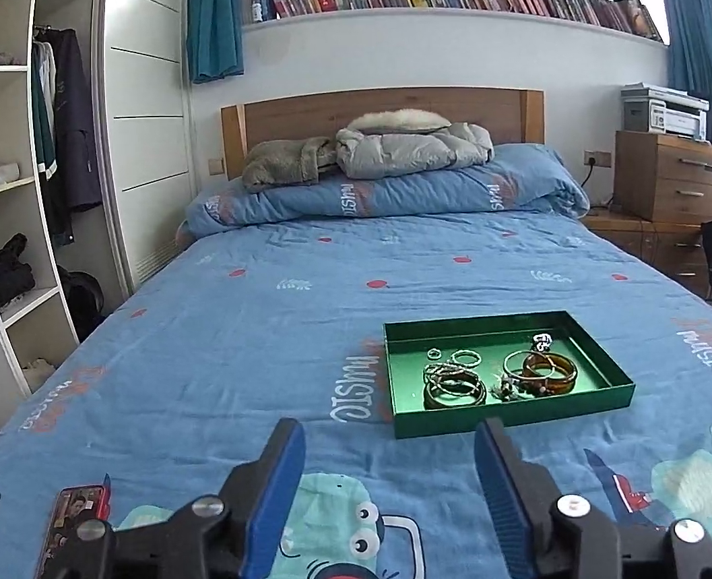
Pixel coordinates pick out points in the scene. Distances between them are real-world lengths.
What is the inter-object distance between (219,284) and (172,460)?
59.8 cm

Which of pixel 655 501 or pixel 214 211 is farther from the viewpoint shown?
pixel 214 211

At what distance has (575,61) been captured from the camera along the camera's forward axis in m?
1.67

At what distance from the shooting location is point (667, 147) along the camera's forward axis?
4.668ft

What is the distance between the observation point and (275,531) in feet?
0.27

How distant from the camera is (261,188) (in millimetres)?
1497

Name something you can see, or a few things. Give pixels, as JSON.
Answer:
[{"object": "wardrobe", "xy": [33, 166]}, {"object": "red phone", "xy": [72, 526]}, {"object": "green tray", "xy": [612, 377]}, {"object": "amber bangle", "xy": [549, 373]}]

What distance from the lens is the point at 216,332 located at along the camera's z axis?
0.72 m

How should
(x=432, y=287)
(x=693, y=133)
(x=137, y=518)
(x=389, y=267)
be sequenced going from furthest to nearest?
(x=693, y=133), (x=389, y=267), (x=432, y=287), (x=137, y=518)

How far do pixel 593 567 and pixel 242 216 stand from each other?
1.55m

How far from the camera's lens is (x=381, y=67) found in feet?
5.86

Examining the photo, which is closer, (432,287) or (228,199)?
(432,287)

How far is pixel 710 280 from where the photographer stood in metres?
1.39

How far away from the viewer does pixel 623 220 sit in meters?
1.59

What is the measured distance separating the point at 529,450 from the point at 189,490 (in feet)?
1.19

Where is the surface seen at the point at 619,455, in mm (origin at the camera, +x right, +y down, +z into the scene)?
(278, 174, 348)

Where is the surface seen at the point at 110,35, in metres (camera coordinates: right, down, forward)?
(-0.975, -1.000, 1.179)

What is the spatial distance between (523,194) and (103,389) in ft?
4.79
